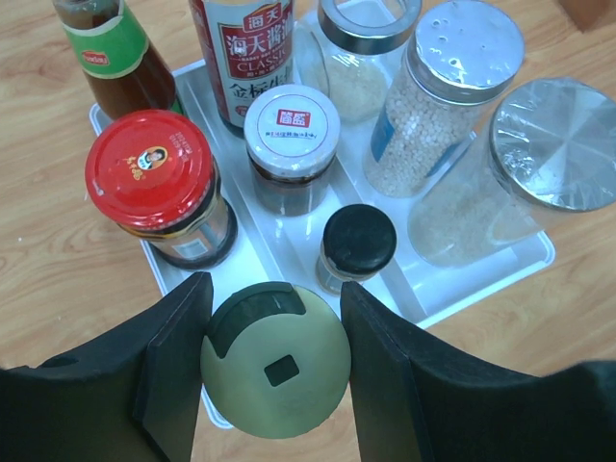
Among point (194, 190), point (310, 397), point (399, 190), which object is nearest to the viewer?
point (310, 397)

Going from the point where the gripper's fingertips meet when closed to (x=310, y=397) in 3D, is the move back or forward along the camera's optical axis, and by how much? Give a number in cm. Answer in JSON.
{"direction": "back", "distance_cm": 2.7}

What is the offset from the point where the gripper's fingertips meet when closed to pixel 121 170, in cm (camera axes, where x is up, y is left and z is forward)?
(5.0, 8.3, 5.5)

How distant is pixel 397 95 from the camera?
253 mm

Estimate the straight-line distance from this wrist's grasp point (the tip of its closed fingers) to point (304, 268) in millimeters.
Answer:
185

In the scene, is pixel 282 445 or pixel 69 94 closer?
pixel 282 445

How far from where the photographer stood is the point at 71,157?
0.353 metres

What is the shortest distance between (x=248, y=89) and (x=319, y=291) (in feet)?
0.518

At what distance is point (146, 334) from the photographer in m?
0.087

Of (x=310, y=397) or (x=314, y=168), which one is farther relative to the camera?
(x=314, y=168)

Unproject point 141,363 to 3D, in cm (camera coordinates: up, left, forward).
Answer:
(-2.4, 3.0, 7.3)

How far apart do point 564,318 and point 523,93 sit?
0.211 meters

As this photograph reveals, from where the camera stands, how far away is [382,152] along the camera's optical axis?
30.4cm

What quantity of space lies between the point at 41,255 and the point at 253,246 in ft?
0.580

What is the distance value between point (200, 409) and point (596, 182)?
283mm

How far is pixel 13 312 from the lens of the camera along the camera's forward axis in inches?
12.34

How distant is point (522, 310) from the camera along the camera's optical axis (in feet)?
1.106

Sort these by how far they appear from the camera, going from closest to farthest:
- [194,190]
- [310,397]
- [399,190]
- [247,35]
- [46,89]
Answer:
[310,397], [194,190], [247,35], [399,190], [46,89]

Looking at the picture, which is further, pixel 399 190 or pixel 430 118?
pixel 399 190

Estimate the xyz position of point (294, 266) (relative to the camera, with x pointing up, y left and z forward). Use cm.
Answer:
(-2.8, 1.2, 33.3)

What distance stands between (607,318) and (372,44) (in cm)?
27.8

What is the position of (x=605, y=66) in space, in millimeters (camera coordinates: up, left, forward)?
(152, -276, 405)

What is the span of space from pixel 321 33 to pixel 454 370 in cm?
27.4

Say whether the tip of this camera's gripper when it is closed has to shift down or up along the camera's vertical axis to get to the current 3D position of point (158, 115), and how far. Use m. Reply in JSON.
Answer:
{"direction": "up", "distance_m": 0.081}

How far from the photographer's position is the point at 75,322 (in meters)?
0.314

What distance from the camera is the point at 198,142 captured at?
21.1 centimetres

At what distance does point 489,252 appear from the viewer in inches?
11.36
